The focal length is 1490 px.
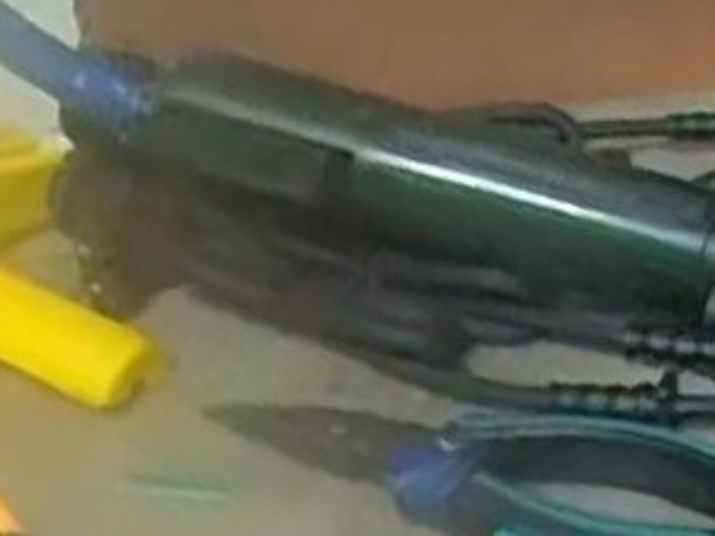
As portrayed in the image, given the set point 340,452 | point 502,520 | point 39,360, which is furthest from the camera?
point 39,360

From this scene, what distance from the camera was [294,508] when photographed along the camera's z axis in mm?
398

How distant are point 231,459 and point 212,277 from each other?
8.0 cm

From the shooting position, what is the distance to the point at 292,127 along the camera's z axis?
0.436 m

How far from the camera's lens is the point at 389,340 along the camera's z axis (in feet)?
1.502

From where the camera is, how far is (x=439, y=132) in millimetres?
445

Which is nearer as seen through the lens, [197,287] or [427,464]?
[427,464]

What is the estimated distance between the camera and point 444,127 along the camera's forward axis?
44.5 centimetres

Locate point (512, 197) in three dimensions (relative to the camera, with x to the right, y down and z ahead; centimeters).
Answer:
(4.5, -2.1, 43.5)

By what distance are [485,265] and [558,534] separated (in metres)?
0.108

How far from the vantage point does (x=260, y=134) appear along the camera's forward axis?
43.5 centimetres

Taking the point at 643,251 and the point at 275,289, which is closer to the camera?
the point at 643,251

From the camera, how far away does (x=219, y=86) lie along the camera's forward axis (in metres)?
0.441

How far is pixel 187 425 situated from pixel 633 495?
0.420 feet

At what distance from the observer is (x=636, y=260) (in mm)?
427

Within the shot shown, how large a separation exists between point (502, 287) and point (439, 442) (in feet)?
0.219

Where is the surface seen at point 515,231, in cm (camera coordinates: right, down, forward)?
(4.6, -1.1, 43.6)

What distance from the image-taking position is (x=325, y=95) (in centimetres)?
44.4

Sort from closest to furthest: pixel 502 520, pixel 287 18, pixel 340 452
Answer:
pixel 502 520 < pixel 340 452 < pixel 287 18

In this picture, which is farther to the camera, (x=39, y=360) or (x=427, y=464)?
(x=39, y=360)

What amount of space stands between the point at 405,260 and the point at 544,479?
3.56 inches

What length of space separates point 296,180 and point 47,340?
9.0 centimetres

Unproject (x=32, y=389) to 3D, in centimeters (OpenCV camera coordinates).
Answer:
(-9.5, 3.6, 44.7)
